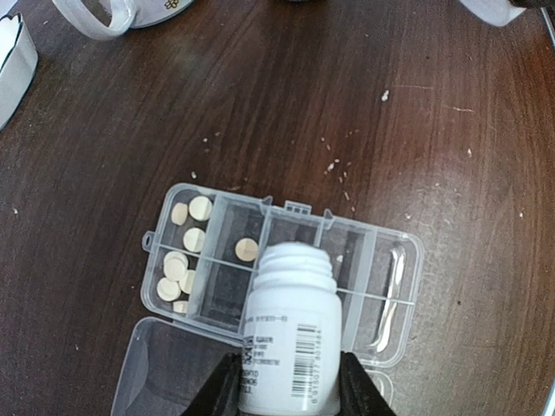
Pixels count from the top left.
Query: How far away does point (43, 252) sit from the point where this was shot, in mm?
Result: 148 millimeters
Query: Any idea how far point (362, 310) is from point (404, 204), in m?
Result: 0.061 meters
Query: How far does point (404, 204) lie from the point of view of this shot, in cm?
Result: 15.0 centimeters
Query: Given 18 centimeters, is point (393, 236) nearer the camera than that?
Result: yes
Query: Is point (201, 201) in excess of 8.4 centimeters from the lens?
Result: yes
